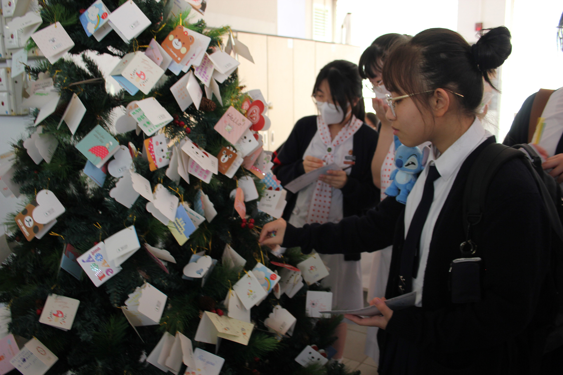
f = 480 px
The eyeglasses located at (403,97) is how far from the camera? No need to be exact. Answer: 108 centimetres.
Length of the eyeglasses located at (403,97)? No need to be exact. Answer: 17 centimetres.
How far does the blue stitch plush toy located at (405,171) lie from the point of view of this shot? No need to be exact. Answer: 127 centimetres.
